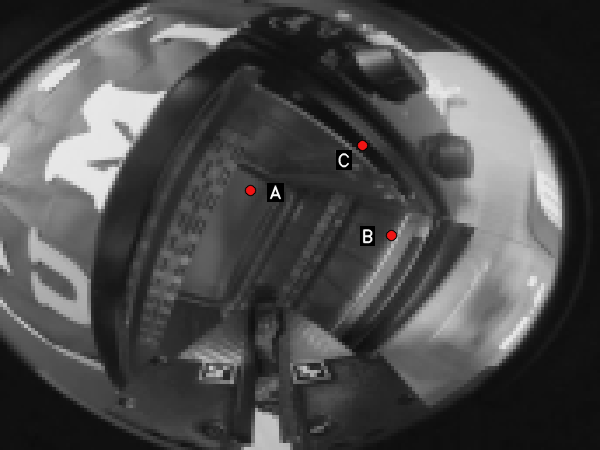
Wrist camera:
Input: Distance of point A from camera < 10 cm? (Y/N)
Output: N
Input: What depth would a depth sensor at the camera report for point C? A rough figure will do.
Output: about 9 cm
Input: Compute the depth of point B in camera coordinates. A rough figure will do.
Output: about 14 cm
